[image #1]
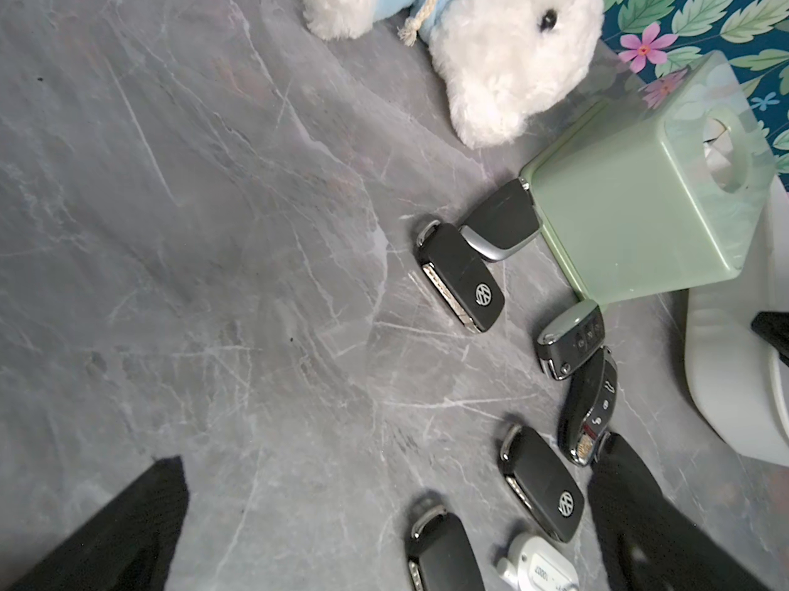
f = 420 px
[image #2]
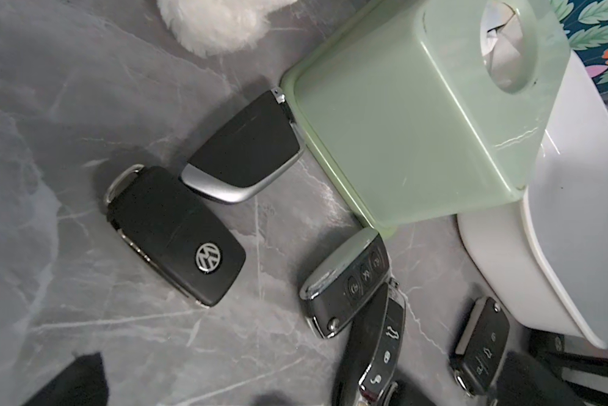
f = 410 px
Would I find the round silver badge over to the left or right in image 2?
Left.
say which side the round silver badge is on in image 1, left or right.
Right.
